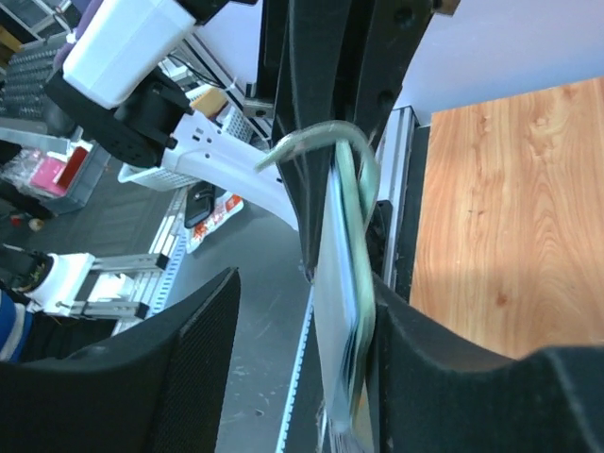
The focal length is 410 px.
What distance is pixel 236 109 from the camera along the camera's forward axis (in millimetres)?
812

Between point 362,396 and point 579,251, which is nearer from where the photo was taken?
point 362,396

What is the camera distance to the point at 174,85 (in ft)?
1.44

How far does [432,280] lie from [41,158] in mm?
3739

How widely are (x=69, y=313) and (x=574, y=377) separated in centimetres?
107.0

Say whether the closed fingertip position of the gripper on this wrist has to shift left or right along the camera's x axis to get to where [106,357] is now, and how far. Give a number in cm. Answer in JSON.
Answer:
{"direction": "left", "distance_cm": 3.2}

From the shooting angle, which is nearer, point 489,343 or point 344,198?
point 344,198

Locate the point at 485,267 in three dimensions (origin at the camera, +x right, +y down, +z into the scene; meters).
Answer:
(0.236, 0.053, 0.511)

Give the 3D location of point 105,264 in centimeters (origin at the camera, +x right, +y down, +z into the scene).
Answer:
(-46.6, 9.1, 97.7)

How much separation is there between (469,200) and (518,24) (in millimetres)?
261

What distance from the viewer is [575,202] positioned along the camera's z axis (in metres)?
0.49

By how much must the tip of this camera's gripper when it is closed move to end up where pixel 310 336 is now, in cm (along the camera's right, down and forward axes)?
(1.3, 14.1, 44.2)

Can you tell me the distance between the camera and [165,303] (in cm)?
80.8

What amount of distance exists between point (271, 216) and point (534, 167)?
447mm

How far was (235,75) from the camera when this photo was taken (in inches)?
29.93

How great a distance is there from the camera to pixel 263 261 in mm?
725

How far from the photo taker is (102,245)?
9.355 ft

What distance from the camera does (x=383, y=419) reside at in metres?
0.09

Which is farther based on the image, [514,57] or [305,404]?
[514,57]

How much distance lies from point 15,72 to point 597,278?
3.213 ft

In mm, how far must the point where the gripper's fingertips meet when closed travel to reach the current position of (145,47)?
253

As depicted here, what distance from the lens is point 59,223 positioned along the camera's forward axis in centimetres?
347.9

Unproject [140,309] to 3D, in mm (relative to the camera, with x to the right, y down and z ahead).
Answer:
(-321, 165, 818)

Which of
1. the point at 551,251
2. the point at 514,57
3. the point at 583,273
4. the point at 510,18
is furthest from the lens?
the point at 514,57

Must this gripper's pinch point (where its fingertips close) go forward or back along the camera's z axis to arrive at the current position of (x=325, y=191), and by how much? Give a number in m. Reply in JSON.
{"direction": "forward", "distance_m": 0.027}

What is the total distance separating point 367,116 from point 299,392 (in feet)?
1.54

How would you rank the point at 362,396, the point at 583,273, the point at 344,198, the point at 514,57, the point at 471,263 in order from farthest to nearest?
the point at 514,57, the point at 471,263, the point at 583,273, the point at 344,198, the point at 362,396
